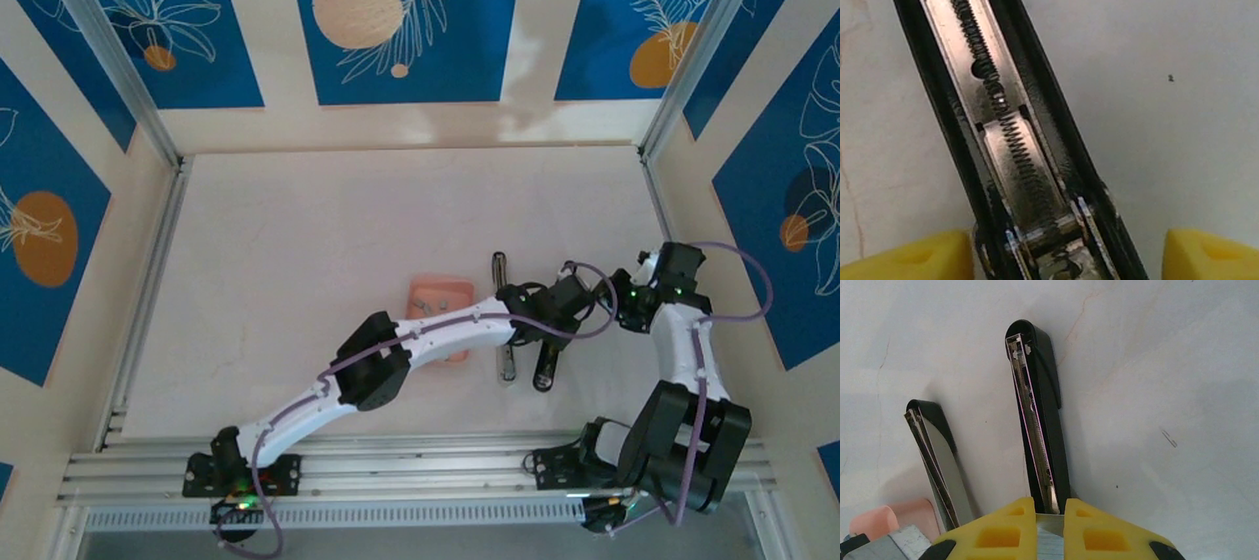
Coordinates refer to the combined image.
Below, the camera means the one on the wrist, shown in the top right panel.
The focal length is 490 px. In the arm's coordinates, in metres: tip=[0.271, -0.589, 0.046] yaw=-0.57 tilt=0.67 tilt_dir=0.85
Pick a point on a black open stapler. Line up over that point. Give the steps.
Black open stapler: at (986, 97)
Where the gripper would land: (1067, 253)
Gap right in the image: about -0.016 m
Gap up in the image: about 0.029 m
Image right, in the arm's axes = (cos(yaw), sin(yaw)) = (cos(-0.57), sin(-0.57)) = (0.842, -0.540)
Image up, in the arm's axes = (-sin(yaw), cos(yaw)) = (0.540, 0.842)
Move = gap right * image right + gap up * image up = -0.016 * (0.842, -0.540) + 0.029 * (0.540, 0.842) = (0.002, 0.033) m
Goal = tip + move = (0.271, -0.589) + (0.002, 0.033) = (0.273, -0.556) m
Distance to move = sqrt(0.002^2 + 0.033^2) = 0.033 m
Already lined up (within 0.02 m)? 0.033 >= 0.02, so no
